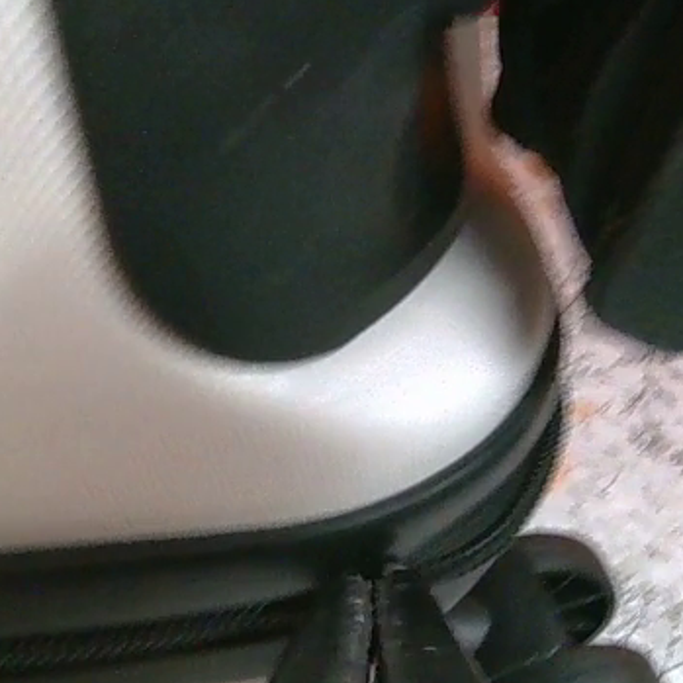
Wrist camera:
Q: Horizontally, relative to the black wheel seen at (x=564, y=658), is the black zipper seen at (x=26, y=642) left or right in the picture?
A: left
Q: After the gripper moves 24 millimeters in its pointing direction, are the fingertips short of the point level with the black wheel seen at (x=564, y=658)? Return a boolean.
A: True
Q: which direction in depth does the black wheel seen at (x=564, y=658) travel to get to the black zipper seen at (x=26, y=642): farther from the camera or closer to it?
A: closer
